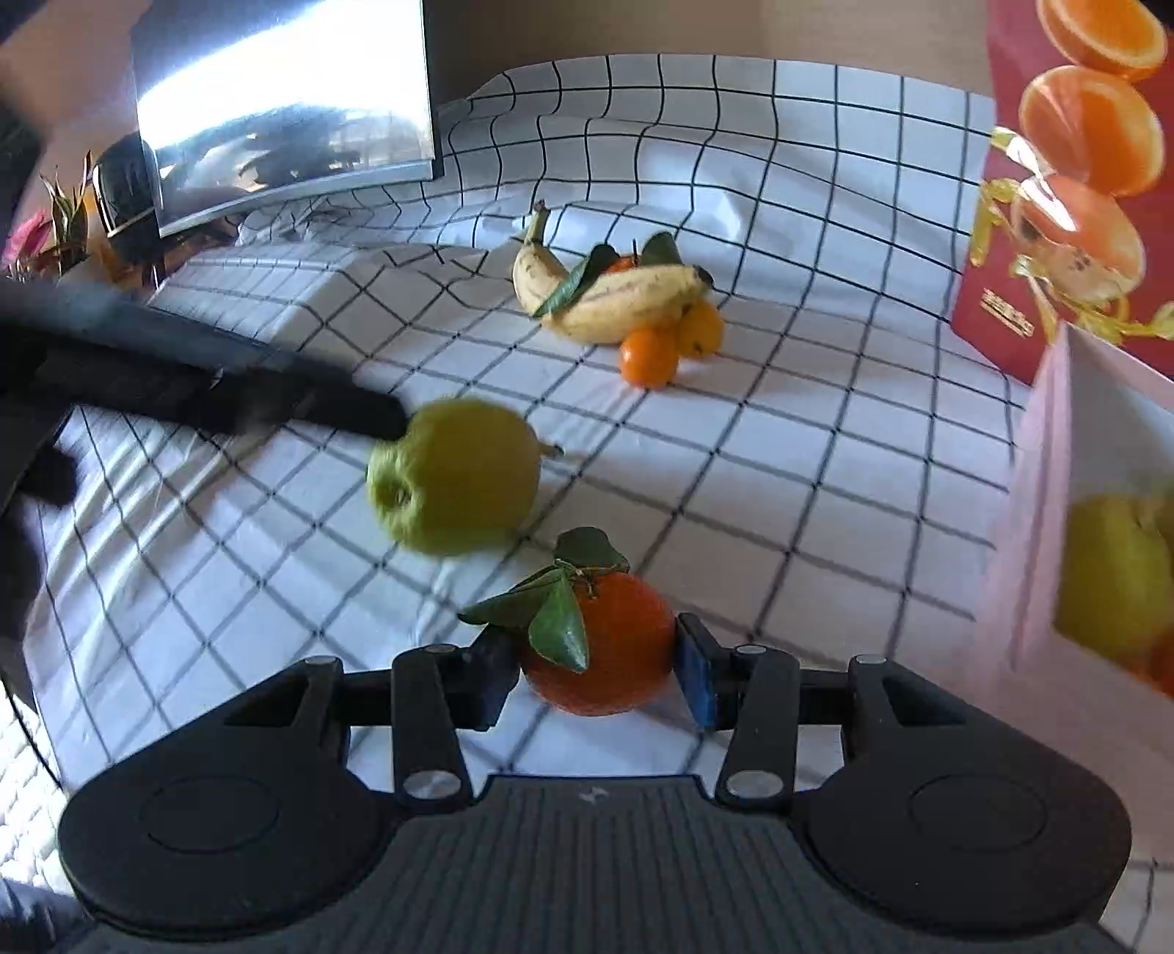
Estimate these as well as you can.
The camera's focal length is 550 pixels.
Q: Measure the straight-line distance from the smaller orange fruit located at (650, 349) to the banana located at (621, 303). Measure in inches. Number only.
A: 1.1
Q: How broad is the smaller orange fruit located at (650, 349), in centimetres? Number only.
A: 2.9
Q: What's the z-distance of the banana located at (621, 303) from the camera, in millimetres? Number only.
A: 260
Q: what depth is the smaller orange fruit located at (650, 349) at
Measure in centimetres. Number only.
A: 25.9
